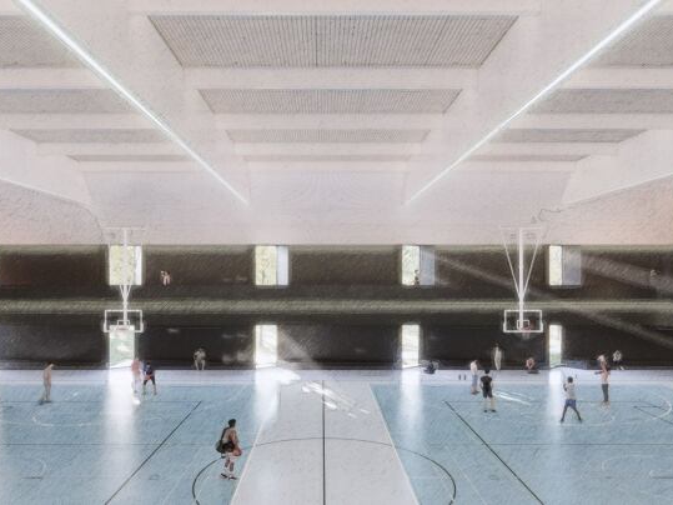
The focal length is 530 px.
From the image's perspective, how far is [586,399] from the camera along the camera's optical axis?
58.8 ft

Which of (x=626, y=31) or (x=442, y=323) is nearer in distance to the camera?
(x=626, y=31)

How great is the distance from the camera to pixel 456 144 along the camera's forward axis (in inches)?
417

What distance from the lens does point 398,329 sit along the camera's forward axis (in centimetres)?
2348

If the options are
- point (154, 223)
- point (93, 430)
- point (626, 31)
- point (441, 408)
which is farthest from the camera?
point (154, 223)

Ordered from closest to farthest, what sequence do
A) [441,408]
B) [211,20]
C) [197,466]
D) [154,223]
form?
[211,20] → [197,466] → [441,408] → [154,223]

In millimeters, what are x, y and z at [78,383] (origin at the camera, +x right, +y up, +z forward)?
(-9927, -5007, 20088)

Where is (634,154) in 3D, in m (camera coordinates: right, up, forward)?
(7.91, 2.60, 14.42)

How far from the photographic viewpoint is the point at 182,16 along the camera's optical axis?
7.05m

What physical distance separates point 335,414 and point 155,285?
406 inches

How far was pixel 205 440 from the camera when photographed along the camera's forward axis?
1291 cm

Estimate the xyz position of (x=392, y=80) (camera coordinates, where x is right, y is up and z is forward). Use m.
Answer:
(0.94, 2.89, 9.00)

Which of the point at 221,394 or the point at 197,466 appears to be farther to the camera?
the point at 221,394

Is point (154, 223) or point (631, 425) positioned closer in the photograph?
point (631, 425)

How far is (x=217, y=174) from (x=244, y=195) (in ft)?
15.7

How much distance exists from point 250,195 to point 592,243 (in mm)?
14627

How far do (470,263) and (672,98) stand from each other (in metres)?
12.8

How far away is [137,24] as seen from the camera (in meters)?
6.57

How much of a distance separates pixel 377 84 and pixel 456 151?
240 cm

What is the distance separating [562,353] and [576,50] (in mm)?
21358

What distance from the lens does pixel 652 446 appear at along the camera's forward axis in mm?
12845

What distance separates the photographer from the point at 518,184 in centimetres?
1927

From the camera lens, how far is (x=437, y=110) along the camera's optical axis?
1152 centimetres
